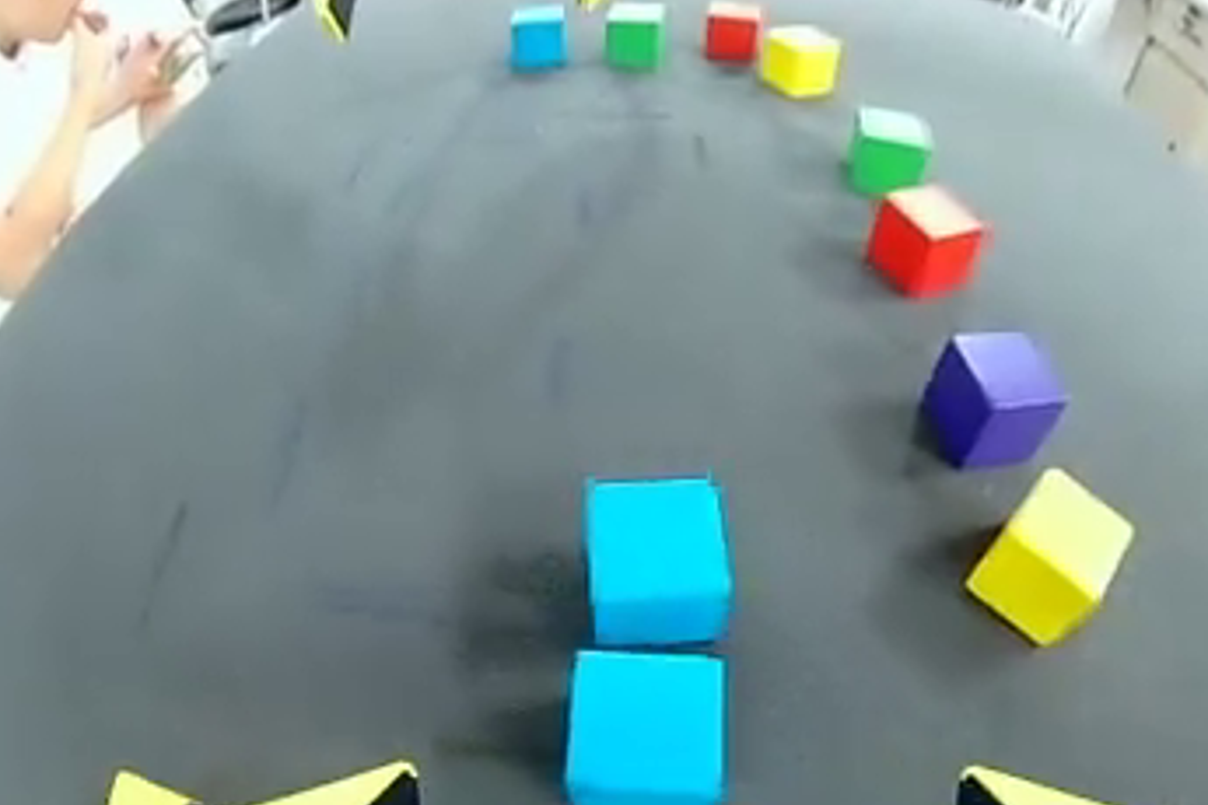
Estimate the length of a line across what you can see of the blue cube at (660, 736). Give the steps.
Physical size ≈ 3.1 cm
Edges: (570, 733), (724, 739)
Size in pixels = √((724 - 570)² + (739 - 733)²) = 154 px
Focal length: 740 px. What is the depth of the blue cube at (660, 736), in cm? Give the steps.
Depth = focal length · physical size / size in pixels = 740 · 3.1 / 154 = 14.9 cm
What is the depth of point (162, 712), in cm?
16.0
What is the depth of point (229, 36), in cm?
144.0
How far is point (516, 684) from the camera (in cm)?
17.7
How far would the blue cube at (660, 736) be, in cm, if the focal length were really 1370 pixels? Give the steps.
Depth = focal length · physical size / size in pixels = 1370 · 3.1 / 154 = 27.6 cm
